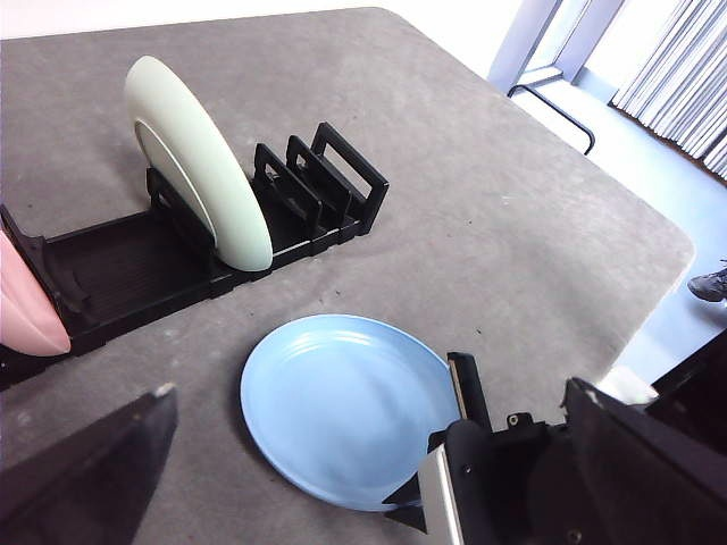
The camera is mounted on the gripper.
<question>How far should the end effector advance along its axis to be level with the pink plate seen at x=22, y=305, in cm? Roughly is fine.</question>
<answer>18 cm</answer>
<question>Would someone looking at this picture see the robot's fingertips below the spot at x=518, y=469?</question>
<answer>No</answer>
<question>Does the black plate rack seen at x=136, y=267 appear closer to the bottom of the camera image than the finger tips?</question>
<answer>No</answer>
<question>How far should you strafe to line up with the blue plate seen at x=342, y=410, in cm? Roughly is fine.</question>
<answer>Left 3 cm</answer>
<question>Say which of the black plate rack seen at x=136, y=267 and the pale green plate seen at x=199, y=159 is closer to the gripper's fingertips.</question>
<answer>The pale green plate</answer>
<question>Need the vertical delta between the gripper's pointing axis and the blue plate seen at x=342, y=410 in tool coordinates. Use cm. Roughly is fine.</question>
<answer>Down 20 cm</answer>
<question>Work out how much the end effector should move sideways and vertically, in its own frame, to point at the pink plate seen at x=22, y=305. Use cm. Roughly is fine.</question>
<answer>Left 22 cm, then down 6 cm</answer>
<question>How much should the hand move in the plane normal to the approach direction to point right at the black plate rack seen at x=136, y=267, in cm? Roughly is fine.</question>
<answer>Left 22 cm, then down 9 cm</answer>
